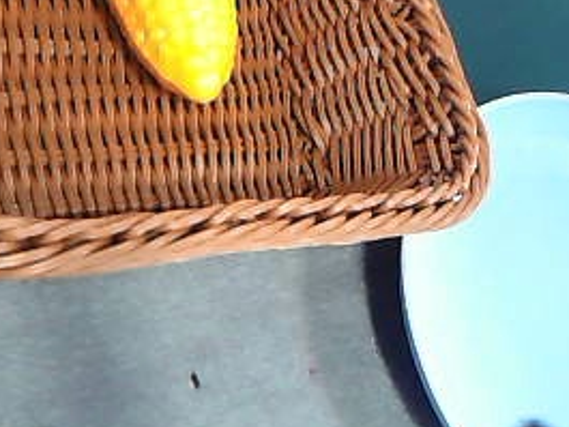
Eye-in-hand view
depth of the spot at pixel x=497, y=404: 14.2 in
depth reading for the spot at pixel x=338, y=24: 14.4 in
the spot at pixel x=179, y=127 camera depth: 13.7 in
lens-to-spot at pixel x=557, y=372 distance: 15.0 in
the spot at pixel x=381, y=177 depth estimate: 13.4 in
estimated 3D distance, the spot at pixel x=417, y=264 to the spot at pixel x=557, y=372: 3.0 in
